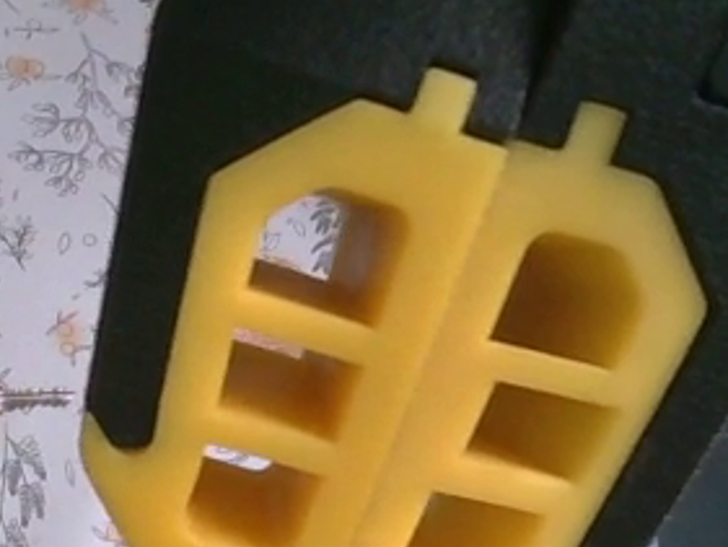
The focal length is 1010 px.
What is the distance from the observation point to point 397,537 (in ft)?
0.283

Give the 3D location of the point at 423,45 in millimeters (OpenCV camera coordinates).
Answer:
(4, -15, 72)

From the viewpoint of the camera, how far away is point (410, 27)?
0.072m

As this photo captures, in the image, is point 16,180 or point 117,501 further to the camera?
point 16,180

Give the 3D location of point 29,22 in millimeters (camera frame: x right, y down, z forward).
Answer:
(-164, -122, 502)

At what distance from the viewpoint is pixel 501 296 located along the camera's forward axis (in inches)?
3.09

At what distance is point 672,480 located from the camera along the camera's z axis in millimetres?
86

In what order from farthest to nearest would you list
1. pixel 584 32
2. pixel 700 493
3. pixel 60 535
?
pixel 700 493
pixel 60 535
pixel 584 32

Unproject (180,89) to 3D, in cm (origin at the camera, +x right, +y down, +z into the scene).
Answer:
(-1.3, -1.3, 7.1)

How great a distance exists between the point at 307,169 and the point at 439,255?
0.038ft

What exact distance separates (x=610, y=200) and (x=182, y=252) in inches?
1.24

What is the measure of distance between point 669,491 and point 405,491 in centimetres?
2.2

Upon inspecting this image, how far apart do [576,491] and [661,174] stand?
2.7cm

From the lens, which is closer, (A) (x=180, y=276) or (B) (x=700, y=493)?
(A) (x=180, y=276)

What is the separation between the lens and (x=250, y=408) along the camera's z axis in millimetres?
82

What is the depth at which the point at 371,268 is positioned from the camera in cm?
8.1

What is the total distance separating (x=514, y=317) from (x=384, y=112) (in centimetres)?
2.6

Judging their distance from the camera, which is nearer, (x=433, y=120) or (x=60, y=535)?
(x=433, y=120)

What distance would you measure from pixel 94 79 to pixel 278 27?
17.67 inches

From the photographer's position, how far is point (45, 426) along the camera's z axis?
384 mm

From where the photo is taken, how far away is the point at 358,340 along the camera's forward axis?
0.258 ft

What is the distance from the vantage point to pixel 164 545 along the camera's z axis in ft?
0.279

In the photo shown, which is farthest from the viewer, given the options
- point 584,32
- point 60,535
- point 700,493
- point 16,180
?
point 700,493
